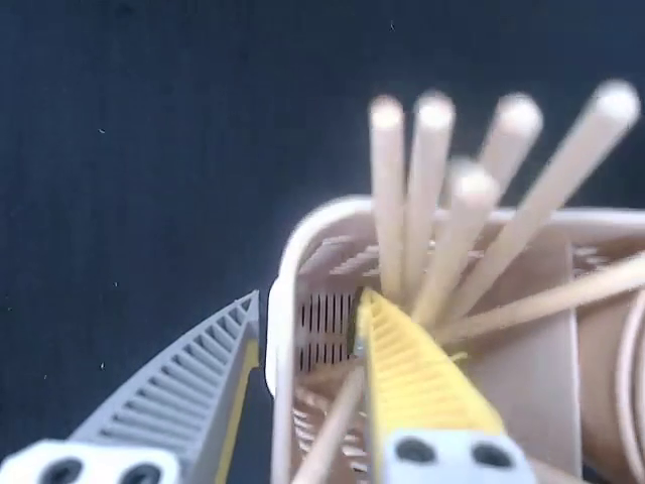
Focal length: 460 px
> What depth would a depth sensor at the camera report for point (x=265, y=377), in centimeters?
around 23.6 cm
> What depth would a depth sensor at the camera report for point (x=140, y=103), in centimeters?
around 25.2 cm
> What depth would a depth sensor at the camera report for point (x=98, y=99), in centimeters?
around 25.1 cm
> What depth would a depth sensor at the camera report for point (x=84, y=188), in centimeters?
around 24.4 cm
